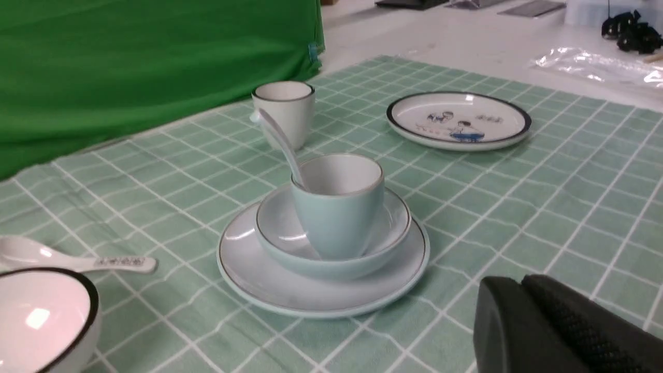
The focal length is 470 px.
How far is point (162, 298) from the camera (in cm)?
37.8
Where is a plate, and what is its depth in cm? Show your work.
Location: (452, 120)
Edges: (388, 121), (531, 121)
Apparent size = 531 - 388 = 143 px
Actual size ≈ 19.0 cm
Depth = focal length * actual size / apparent size = 470 * 19.0 / 143 = 62.4 cm
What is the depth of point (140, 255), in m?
0.42
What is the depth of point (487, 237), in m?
0.44
